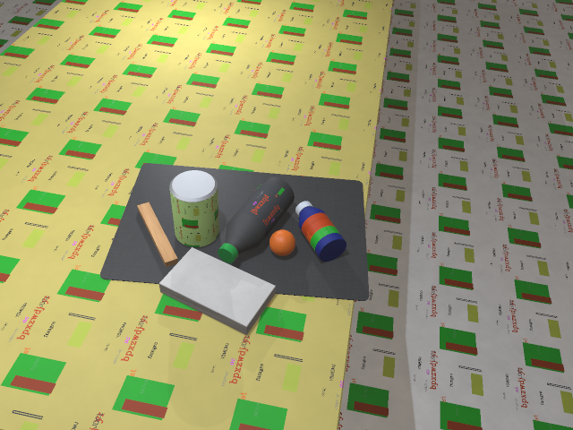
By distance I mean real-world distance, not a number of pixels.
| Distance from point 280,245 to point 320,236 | 7 cm |
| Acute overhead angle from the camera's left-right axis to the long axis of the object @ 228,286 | 28° |
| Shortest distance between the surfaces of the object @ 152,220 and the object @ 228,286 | 1 cm |
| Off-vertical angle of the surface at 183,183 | 90° |
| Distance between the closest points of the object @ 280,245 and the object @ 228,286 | 6 cm |
